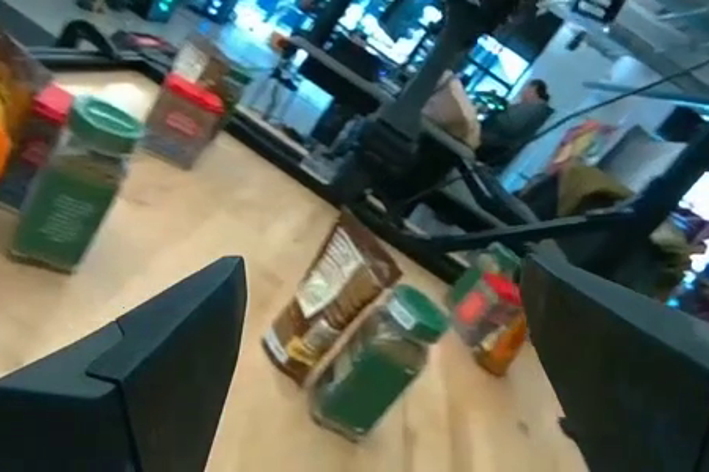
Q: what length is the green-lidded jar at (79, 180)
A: roughly 4.3 inches
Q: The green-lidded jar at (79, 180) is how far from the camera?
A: roughly 11.6 inches
